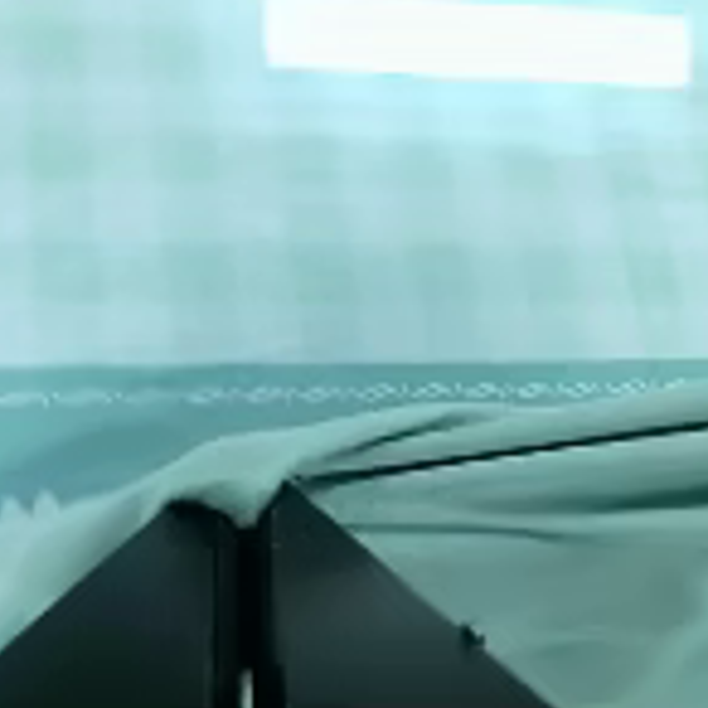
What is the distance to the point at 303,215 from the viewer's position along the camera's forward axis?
0.703 m

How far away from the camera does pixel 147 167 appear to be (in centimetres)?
68.3

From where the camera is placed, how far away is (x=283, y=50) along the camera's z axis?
743 millimetres

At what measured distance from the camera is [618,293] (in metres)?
0.754

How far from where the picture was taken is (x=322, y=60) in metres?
0.749

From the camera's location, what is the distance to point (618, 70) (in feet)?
2.688

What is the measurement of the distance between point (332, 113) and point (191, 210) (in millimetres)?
119

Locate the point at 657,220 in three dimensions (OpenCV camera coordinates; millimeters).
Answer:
(198, -88, 783)

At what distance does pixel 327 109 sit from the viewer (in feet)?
2.414

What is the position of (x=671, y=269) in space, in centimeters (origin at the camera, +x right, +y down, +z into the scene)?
(20.5, -5.5, 77.3)

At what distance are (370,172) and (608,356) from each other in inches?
7.32

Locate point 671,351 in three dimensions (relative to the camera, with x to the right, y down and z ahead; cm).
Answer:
(19.9, -0.2, 75.1)

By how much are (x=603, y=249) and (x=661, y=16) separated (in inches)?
8.02

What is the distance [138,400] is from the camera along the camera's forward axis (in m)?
0.627

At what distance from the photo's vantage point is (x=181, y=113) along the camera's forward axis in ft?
2.303

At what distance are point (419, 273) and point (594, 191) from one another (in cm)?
14.5

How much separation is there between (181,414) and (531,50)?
364mm

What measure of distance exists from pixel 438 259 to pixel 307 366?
0.378ft
